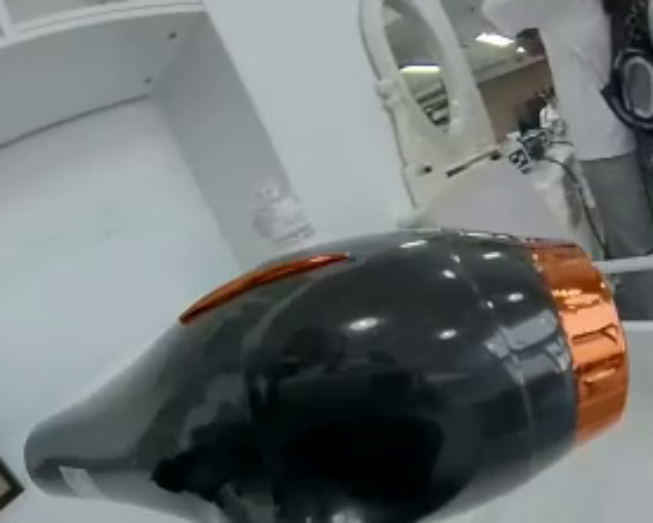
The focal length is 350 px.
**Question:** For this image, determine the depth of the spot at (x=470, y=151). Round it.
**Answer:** 59 inches

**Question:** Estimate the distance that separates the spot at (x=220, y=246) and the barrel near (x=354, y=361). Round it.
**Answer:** 28 inches

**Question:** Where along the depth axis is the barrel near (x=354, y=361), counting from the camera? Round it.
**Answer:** 3 inches

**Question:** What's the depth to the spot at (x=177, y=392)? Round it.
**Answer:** 3 inches

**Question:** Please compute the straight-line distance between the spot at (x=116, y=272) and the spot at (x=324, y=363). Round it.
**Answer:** 25 inches

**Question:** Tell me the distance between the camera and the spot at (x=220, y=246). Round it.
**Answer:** 29 inches

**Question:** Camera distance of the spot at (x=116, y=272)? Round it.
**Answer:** 23 inches

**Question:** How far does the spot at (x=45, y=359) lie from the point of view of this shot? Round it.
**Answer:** 19 inches

